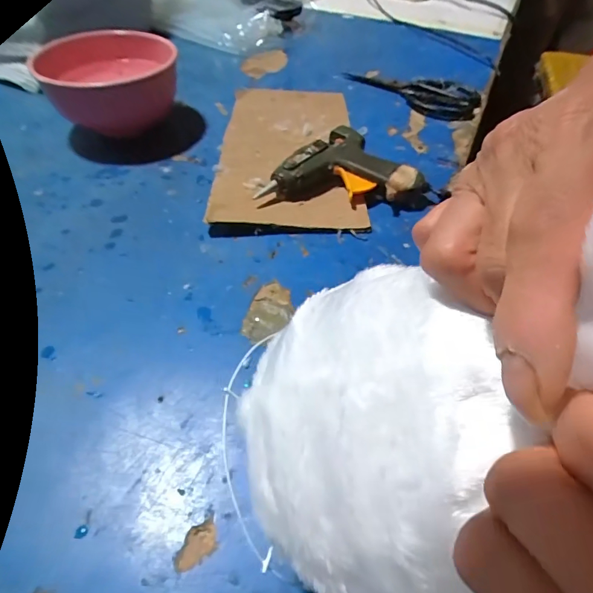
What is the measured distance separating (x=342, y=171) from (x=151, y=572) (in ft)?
1.139

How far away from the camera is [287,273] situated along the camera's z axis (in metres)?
0.350

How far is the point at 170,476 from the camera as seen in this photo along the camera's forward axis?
0.795 feet

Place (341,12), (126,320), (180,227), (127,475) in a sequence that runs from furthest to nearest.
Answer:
(341,12), (180,227), (126,320), (127,475)

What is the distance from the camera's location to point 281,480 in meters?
0.141

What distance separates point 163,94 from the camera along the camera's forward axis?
1.538 feet

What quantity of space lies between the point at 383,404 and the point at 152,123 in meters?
0.467

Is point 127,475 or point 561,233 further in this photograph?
point 127,475

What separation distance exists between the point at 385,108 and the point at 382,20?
367mm

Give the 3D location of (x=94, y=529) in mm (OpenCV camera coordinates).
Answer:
(-106, 122, 224)

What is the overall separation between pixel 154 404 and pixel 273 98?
1.385 ft

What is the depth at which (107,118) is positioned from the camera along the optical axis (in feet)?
1.489

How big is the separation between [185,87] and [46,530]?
0.549 meters

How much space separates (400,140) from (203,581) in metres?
0.464

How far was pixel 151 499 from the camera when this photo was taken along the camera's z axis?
23.4cm

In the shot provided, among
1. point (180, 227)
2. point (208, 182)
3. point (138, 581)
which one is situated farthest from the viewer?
point (208, 182)

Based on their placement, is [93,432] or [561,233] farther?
[93,432]

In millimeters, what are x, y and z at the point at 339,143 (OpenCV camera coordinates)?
(43, -152, 424)

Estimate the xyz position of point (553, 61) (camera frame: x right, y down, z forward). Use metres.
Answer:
(0.633, -0.579, 1.048)

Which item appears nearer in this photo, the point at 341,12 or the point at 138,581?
the point at 138,581

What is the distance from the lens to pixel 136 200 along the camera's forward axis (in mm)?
412

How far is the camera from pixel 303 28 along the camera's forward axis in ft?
2.476

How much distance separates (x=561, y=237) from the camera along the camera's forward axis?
96 mm
